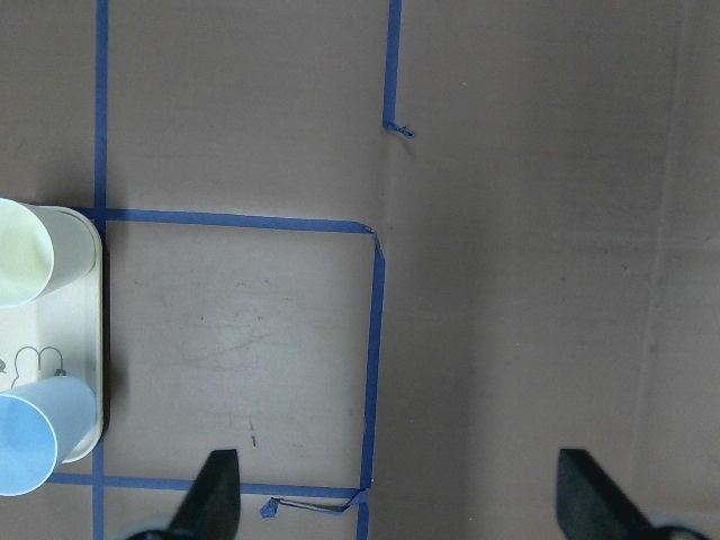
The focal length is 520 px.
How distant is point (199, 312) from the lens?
0.454 metres

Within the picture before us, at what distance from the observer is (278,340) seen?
457mm

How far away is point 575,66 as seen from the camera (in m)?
0.434

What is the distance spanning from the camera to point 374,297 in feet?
1.487

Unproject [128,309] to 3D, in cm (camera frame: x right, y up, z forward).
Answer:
(-20.4, -3.3, 45.5)

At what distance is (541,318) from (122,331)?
0.367 metres

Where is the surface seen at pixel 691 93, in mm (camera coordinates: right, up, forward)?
(276, 150, 437)

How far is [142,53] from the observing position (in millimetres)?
431

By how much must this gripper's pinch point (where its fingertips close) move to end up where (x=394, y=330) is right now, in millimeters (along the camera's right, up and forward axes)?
(15, 7, 296)

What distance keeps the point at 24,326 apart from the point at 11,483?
13.2 cm

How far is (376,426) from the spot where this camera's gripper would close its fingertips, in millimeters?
316

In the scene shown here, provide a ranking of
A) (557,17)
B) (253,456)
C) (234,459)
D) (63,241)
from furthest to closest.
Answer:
1. (253,456)
2. (557,17)
3. (63,241)
4. (234,459)

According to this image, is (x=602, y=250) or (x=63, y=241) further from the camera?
(x=602, y=250)

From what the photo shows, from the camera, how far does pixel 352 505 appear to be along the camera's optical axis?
1.552 feet

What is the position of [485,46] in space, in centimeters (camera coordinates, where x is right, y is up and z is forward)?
(10.2, 18.7, 43.2)

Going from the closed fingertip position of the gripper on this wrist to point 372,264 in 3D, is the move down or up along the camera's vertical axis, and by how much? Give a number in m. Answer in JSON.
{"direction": "up", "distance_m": 0.064}

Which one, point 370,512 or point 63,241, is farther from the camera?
point 370,512

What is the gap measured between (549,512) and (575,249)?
24.1cm

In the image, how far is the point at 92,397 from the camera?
0.448 meters

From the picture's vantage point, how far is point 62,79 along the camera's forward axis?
1.420ft

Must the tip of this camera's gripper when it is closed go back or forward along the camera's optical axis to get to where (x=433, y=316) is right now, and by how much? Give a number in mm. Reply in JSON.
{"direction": "forward", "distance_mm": 295}

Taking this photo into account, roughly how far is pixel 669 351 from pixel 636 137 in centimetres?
18.9

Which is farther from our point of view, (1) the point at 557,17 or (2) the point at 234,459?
(1) the point at 557,17

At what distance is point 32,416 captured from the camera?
447 mm

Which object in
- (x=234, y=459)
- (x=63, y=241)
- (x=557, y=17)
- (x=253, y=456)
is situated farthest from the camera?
(x=253, y=456)

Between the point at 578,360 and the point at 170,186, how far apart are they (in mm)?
385

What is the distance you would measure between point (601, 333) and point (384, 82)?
0.939 ft
